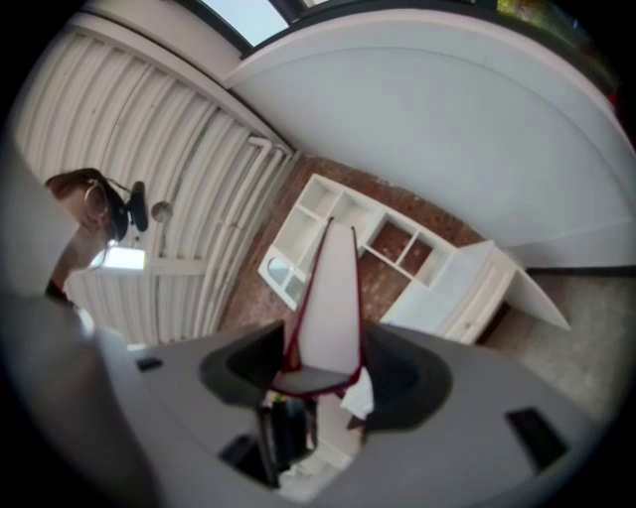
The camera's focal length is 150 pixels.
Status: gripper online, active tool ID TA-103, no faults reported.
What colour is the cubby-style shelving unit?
White
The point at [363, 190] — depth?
116.5 cm
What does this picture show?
It shows a fisheye view from a gripper of a room with a white compartmented unit, a brick wall, a ridged white surface and a person with glasses at the left.
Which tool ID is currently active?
TA-103
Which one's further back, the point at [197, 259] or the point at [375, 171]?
The point at [197, 259]
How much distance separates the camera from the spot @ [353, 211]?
112.9 cm
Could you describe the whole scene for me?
A fisheye view looks past a grey gripper with a pale, red-edged tapered finger in the middle. Beyond it is a white unit with open compartments against reddish-brown brick, next to a large plain pale panel. On the left, a person wearing glasses is partly visible in front of a white ridged surface with pipes running along it.
